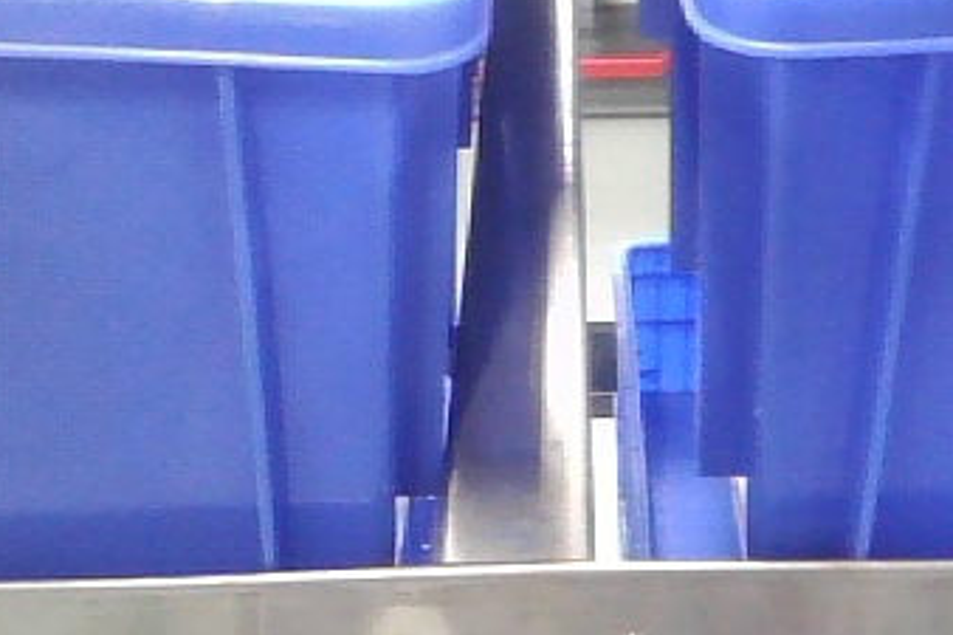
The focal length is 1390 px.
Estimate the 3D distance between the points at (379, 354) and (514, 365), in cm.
9.3
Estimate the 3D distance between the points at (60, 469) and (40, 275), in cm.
5.4
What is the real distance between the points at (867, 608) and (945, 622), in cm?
2.1
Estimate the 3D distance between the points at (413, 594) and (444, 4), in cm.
14.6
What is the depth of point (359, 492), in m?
0.334
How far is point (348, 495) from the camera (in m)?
0.334
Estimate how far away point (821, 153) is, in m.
0.283
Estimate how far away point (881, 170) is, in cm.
28.6
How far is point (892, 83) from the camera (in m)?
0.275
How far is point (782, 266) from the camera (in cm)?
30.0
